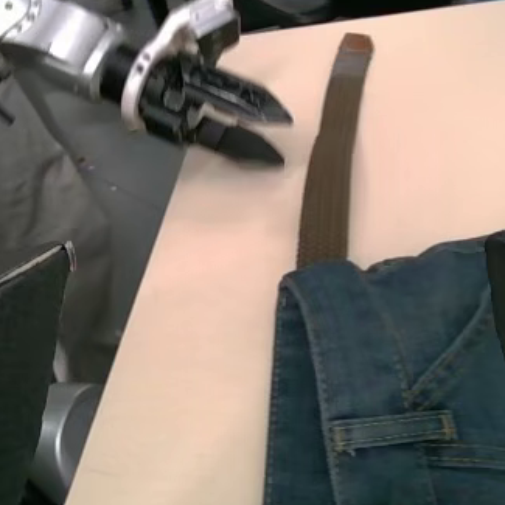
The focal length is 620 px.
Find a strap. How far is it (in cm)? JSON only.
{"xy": [323, 226], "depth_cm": 37.3}
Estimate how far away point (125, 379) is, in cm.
33.5
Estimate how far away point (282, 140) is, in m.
0.477
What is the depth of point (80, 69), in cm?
41.7
